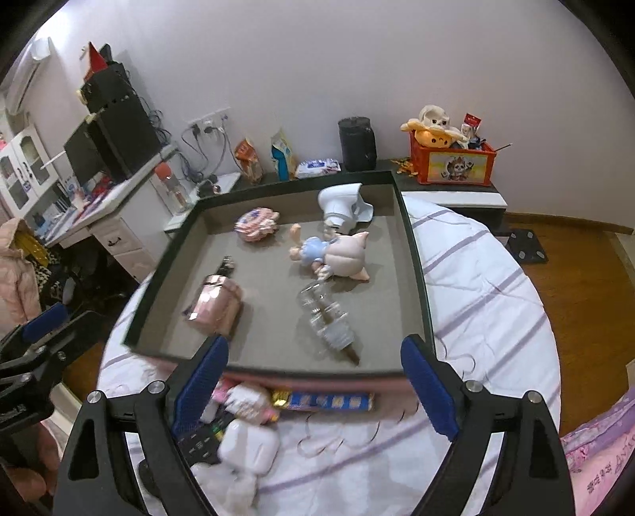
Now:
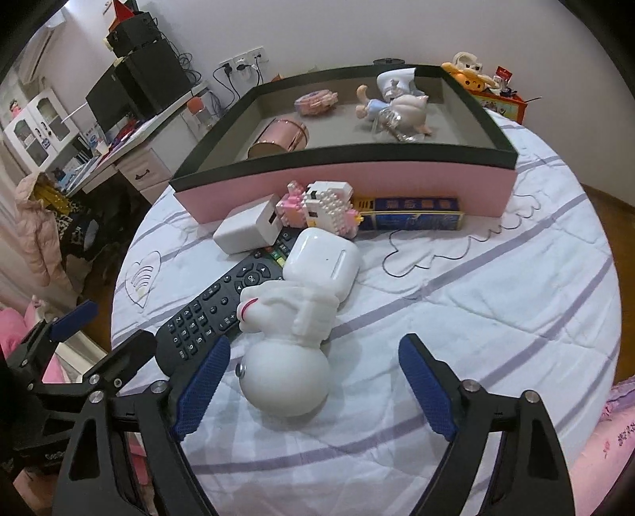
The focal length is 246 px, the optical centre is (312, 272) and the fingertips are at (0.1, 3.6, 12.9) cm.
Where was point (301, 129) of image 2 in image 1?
[231, 293]
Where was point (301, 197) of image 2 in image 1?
[227, 395]
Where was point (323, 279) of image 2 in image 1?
[247, 464]
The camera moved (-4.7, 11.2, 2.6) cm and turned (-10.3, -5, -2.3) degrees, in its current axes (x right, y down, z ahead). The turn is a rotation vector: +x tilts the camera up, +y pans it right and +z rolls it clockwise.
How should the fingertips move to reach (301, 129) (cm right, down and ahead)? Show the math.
In image 1: (231, 293)
Lens distortion: too large to triangulate
Depth by eye ≈ 20.6 cm
Right of the camera ≈ -1.1 cm
Down from the camera ≈ -13.6 cm
From the fingertips = (right, down, depth) - fingertips = (-1.1, -13.6, 20.6) - (0.1, 3.6, 12.9) = (-1.2, -17.2, 7.7) cm
Would closing now pinch that exact spot? no
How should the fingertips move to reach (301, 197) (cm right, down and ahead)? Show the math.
In image 1: (227, 395)
Lens distortion: too large to triangulate
Depth by eye ≈ 15.6 cm
Right of the camera = (x - centre x) × depth / focal length = (301 - 312) × 15.6 / 246 = -0.7 cm
Down from the camera = (y - centre y) × depth / focal length = (197 - 272) × 15.6 / 246 = -4.8 cm
From the fingertips = (right, down, depth) - fingertips = (-0.7, -4.8, 15.6) - (0.1, 3.6, 12.9) = (-0.8, -8.4, 2.7) cm
Would closing now pinch that exact spot? no
